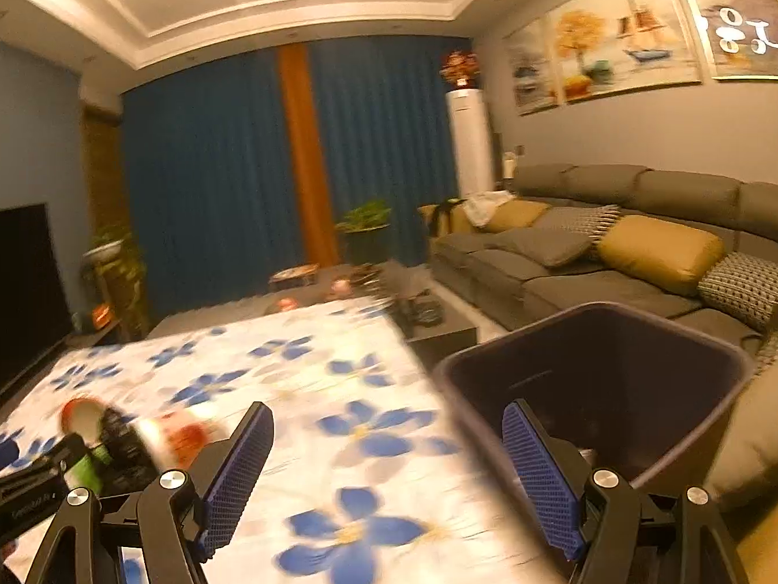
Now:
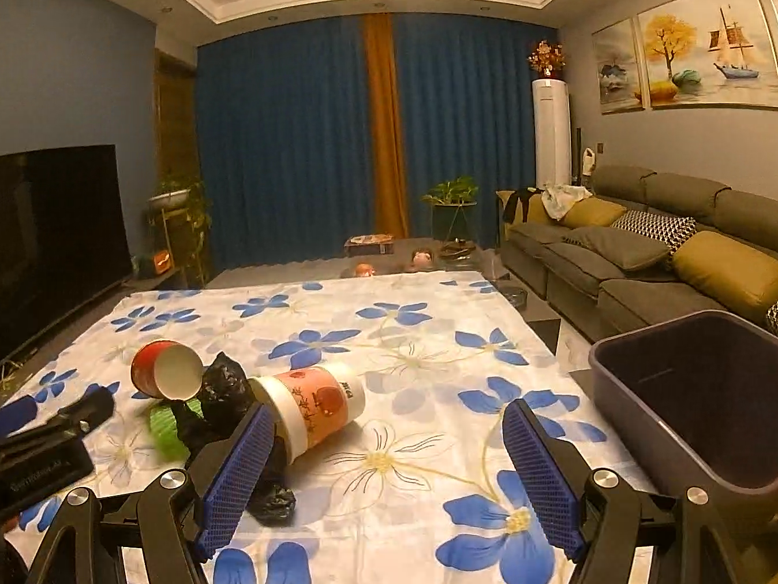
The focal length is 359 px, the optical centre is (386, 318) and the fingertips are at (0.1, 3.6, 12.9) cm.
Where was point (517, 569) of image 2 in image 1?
[342, 576]
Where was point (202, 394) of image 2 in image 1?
[99, 439]
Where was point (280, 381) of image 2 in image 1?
[155, 423]
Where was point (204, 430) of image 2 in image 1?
[107, 468]
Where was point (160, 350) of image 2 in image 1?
[72, 408]
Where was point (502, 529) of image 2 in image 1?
[333, 540]
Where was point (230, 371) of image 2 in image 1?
[113, 419]
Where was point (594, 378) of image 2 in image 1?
[451, 391]
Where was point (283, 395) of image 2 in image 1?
[155, 434]
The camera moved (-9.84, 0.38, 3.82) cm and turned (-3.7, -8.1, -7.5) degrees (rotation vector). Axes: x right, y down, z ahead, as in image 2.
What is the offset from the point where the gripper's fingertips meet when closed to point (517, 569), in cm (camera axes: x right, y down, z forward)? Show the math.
Match in image 1: (342, 576)
Lens distortion: too large to triangulate
Depth by eye ≈ 15.9 cm
Right of the camera ≈ 7.6 cm
Down from the camera ≈ 14.6 cm
From the fingertips = (right, down, depth) - fingertips = (7.6, 14.6, 15.9) - (0.1, 3.6, 12.9) = (7.5, 11.0, 3.0) cm
Would closing now pinch that exact spot? no
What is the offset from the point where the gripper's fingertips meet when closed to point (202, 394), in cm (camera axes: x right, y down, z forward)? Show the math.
Match in image 1: (99, 439)
Lens distortion: too large to triangulate
Depth by eye ≈ 23.0 cm
Right of the camera ≈ -13.2 cm
Down from the camera ≈ 5.5 cm
From the fingertips = (right, down, depth) - fingertips = (-13.2, 5.5, 23.0) - (0.1, 3.6, 12.9) = (-13.3, 1.9, 10.1) cm
Would closing now pinch that exact spot? no
